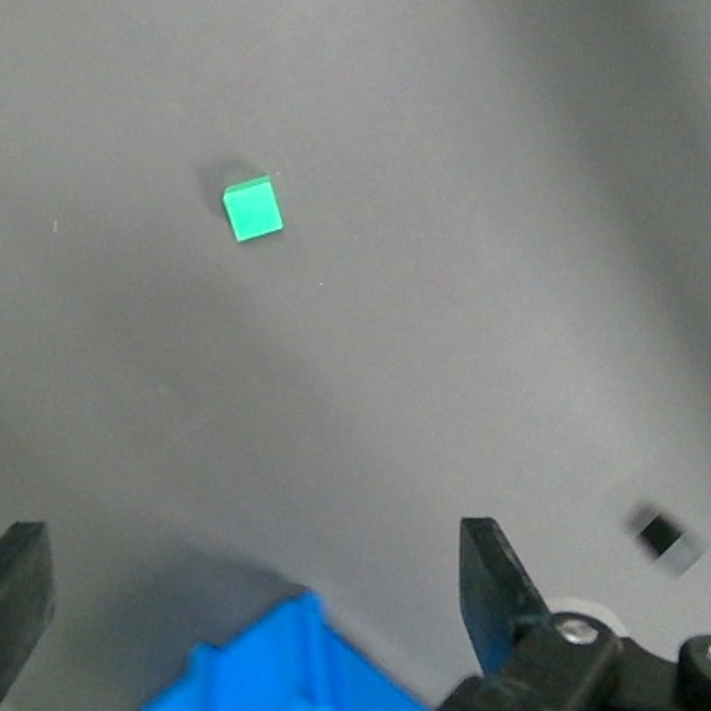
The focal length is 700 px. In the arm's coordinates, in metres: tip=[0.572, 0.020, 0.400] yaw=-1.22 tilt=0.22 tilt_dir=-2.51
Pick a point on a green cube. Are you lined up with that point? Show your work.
Green cube: at (253, 212)
Going straight down, the gripper lands at: (255, 230)
Gap right in the image ≈ -0.001 m
Gap up in the image ≈ 0.015 m
Image right, in the arm's axes = (cos(yaw), sin(yaw)) = (cos(-1.22), sin(-1.22)) = (0.344, -0.939)
Image up, in the arm's axes = (-sin(yaw), cos(yaw)) = (0.939, 0.344)
Move = gap right × image right + gap up × image up = -0.001 × (0.344, -0.939) + 0.015 × (0.939, 0.344) = (0.014, 0.006) m
Target = tip + move = (0.572, 0.020) + (0.014, 0.006) = (0.586, 0.026) m
Distance to move = √(0.014² + 0.006²) = 0.015 m
Lined up (within 0.02 m)? 0.015 < 0.02, so yes
